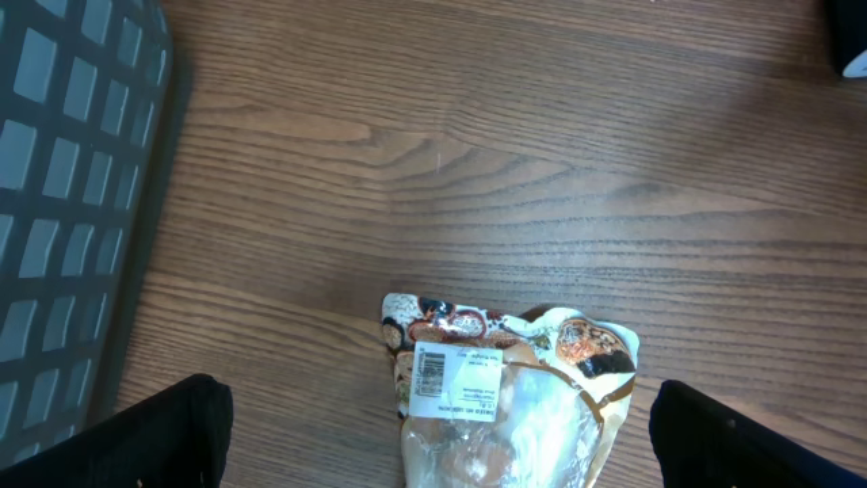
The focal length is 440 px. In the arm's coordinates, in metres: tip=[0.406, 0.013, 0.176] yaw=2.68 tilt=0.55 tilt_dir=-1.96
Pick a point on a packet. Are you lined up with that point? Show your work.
Packet: at (512, 385)
Spot straight below the gripper: (445, 331)
Error right in the image ≈ 0.038 m
Error up in the image ≈ -0.030 m
Image right, in the arm's axes = (cos(yaw), sin(yaw)) = (cos(2.68), sin(2.68)) = (-0.895, 0.445)
Image up, in the arm's axes = (-sin(yaw), cos(yaw)) = (-0.445, -0.895)
Move = error right · image right + error up · image up = 0.038 · (-0.895, 0.445) + (-0.030) · (-0.445, -0.895) = (-0.021, 0.044) m
Goal = tip + move = (0.406, 0.013) + (-0.021, 0.044) = (0.385, 0.057) m
Distance to move = √((-0.021)² + 0.044²) = 0.049 m
Lined up (within 0.02 m)? 0.049 ≥ 0.02, so no
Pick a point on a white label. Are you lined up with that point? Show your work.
White label: at (455, 372)
Spot straight below the gripper: (445, 331)
Error right in the image ≈ 0.005 m
Error up in the image ≈ -0.022 m
Image right, in the arm's axes = (cos(yaw), sin(yaw)) = (cos(2.68), sin(2.68)) = (-0.895, 0.445)
Image up, in the arm's axes = (-sin(yaw), cos(yaw)) = (-0.445, -0.895)
Move = error right · image right + error up · image up = 0.005 · (-0.895, 0.445) + (-0.022) · (-0.445, -0.895) = (0.005, 0.022) m
Goal = tip + move = (0.406, 0.013) + (0.005, 0.022) = (0.411, 0.035) m
Distance to move = √(0.005² + 0.022²) = 0.023 m
Lined up (within 0.02 m)? 0.023 ≥ 0.02, so no
